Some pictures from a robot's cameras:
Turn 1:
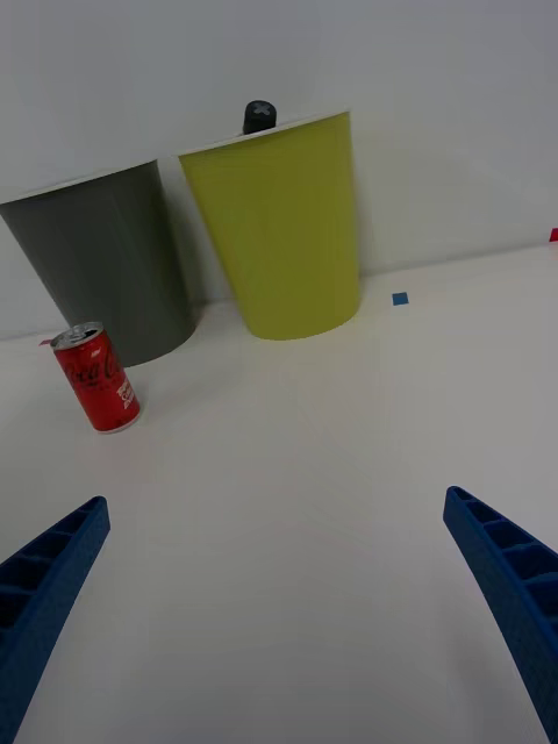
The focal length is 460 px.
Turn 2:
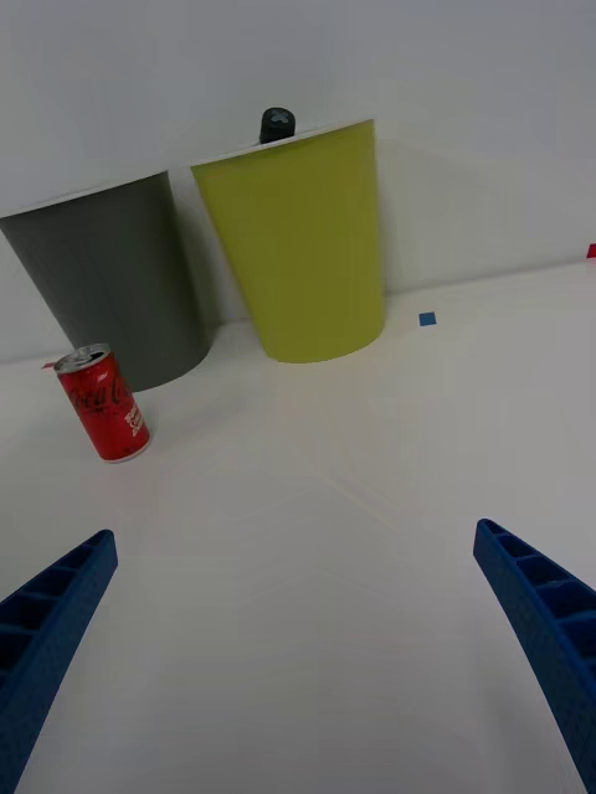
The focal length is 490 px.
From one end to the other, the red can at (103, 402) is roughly 11 centimeters.
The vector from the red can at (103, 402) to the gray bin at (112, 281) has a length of 16 centimeters.
